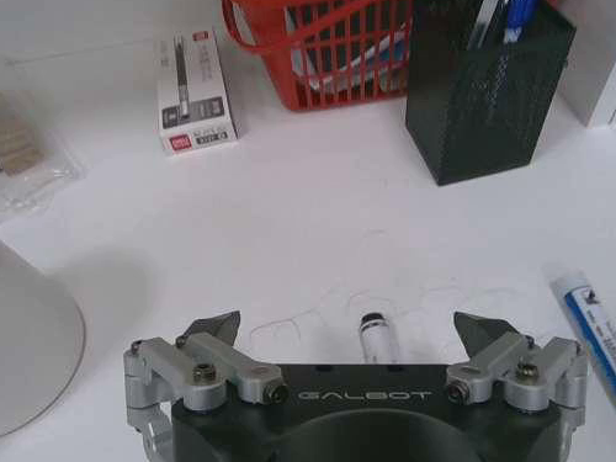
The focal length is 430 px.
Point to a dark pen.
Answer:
(375,339)

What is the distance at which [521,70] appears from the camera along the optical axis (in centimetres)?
23.6

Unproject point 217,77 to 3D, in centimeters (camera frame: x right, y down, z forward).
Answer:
(-7.6, -13.0, 35.3)

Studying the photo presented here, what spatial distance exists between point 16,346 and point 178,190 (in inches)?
5.53

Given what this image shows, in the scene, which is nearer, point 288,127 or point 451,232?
point 451,232

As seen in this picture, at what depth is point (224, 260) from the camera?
0.290 m

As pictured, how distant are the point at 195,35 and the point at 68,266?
0.749ft

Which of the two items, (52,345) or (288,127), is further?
(288,127)

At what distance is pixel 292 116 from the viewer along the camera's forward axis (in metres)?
0.352

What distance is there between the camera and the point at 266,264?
0.284 m

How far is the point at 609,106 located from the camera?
296 mm

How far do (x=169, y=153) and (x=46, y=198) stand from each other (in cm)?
10.2

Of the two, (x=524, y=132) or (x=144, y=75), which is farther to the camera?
(x=144, y=75)

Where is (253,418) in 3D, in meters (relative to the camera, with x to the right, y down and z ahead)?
(-0.013, 0.044, 0.105)

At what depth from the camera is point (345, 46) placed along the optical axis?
296 millimetres

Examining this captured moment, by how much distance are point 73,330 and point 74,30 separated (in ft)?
1.029

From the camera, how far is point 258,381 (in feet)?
0.354

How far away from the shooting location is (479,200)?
0.949 feet
